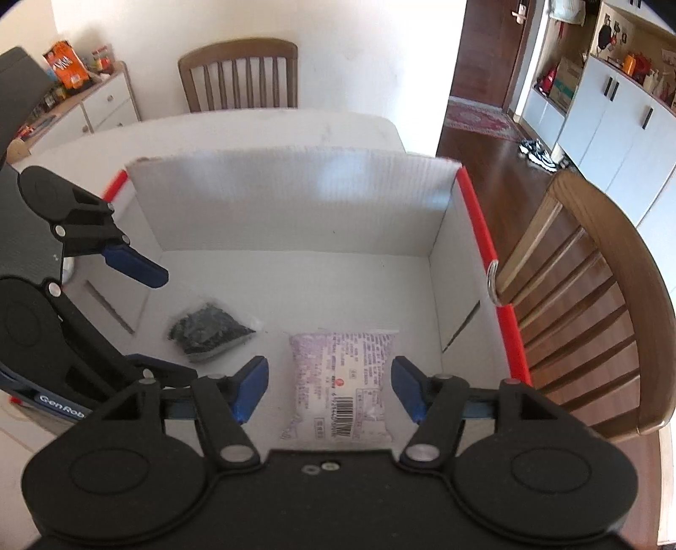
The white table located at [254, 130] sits 17.4 in from the camera.
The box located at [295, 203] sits 10.0 in from the camera.
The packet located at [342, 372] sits 7.3 in from the camera.
